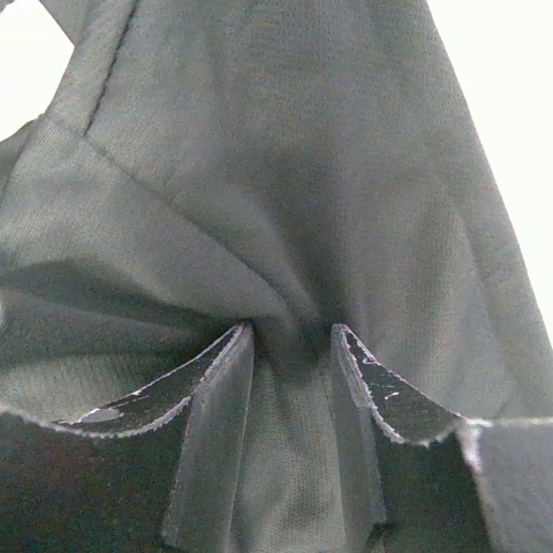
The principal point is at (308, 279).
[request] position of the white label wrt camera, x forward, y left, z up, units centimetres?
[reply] (10.5, 7.2, 4.7)
